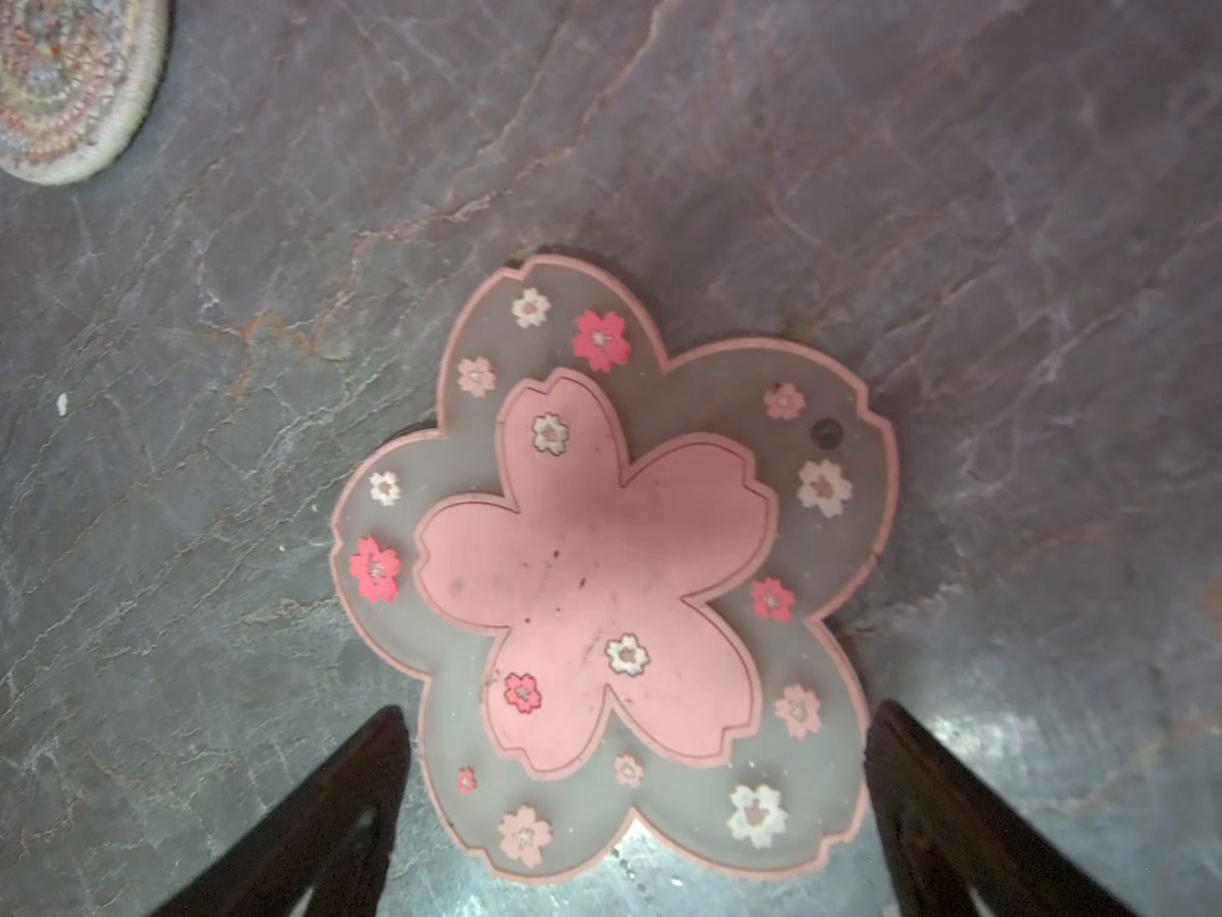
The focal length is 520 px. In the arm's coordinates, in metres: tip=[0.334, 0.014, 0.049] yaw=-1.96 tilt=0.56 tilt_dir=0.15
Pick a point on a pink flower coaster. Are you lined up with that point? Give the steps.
Pink flower coaster: pixel (604, 571)
Where the gripper would land: (669, 661)
Offset right in the image ≈ -0.017 m
Offset up in the image ≈ 0.020 m
Image right, in the arm's axes = (cos(yaw), sin(yaw)) = (cos(-1.96), sin(-1.96)) = (-0.379, -0.925)
Image up, in the arm's axes = (-sin(yaw), cos(yaw)) = (0.925, -0.379)
Move = offset right × image right + offset up × image up = -0.017 × (-0.379, -0.925) + 0.020 × (0.925, -0.379) = (0.025, 0.008) m
New position = tip + move = (0.334, 0.014) + (0.025, 0.008) = (0.359, 0.022) m
Distance to move = √(0.025² + 0.008²) = 0.026 m
Lined up (within 0.02 m)? 0.026 ≥ 0.02, so no
